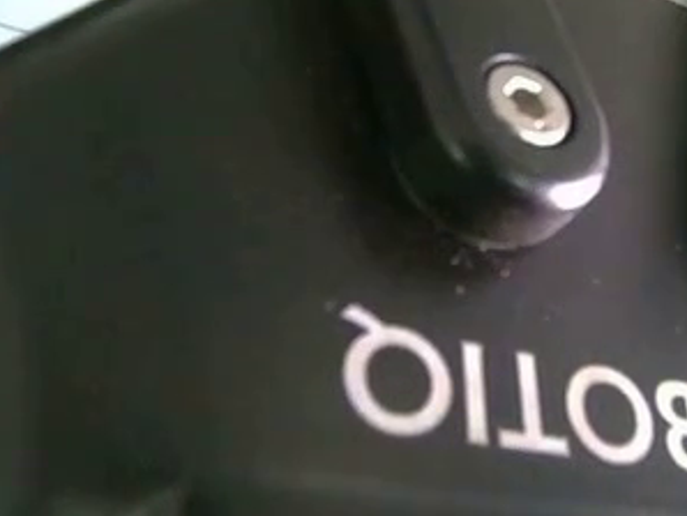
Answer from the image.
Operator: Less than 6 inches from the camera: is that where the spot at (526, 275) is?
Robot: yep
Operator: Could you estimate how far the spot at (632, 372) is from the camera?
Robot: 3 inches
Operator: How far would I have to move to get from the spot at (406, 337) to the spot at (586, 139) in a straight line?
Robot: 1 inch
Operator: How far into the scene is the spot at (406, 337), counting from the camera?
Robot: 3 inches
Operator: distance from camera to the spot at (376, 167)?
Robot: 3 inches
Operator: the depth at the spot at (586, 139)?
Robot: 3 inches
Operator: distance camera the spot at (404, 272)
Robot: 3 inches
